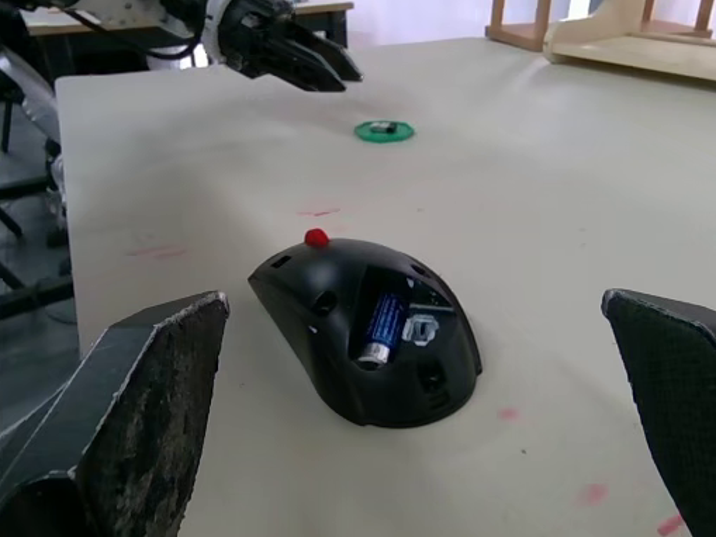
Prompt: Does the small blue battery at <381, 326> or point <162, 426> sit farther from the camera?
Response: the small blue battery at <381, 326>

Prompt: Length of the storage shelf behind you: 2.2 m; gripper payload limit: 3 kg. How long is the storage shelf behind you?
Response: 2.2 m

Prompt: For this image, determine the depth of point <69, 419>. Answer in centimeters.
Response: 5.9 cm

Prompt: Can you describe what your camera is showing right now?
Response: An upside-down black computer mouse with an open battery compartment lies on a white table between two dark gripper fingers, with a green disc and another robot gripper farther back.

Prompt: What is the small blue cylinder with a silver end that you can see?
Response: A battery

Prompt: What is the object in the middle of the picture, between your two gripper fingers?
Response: A black computer mouse

